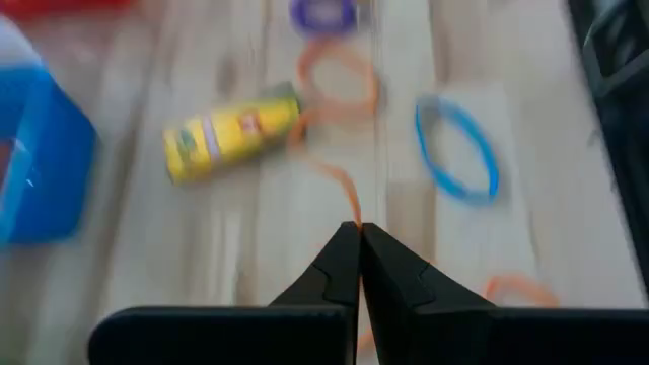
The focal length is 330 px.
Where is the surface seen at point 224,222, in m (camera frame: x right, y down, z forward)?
(-0.067, 0.024, 0.216)

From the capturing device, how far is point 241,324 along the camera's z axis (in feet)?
0.114

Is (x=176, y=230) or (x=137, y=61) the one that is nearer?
(x=176, y=230)

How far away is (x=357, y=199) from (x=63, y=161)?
196 millimetres

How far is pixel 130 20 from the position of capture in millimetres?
287

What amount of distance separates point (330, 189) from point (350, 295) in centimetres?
15.2

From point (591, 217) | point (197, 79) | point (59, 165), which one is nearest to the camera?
point (591, 217)

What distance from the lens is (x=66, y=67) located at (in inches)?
10.98

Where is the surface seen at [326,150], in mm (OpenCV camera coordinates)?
(0, -23, 223)

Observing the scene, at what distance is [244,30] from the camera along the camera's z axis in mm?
266

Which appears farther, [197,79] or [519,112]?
[197,79]

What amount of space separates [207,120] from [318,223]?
107 mm

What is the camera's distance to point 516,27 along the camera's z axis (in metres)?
0.234

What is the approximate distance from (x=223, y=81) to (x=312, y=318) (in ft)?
0.819

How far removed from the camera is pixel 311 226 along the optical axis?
208 millimetres

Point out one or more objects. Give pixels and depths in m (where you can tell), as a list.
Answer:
- table (254, 253): 0.207 m
- thin orange rubber band (347, 183)

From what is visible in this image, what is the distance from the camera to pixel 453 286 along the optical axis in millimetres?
65

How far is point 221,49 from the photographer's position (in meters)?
0.263
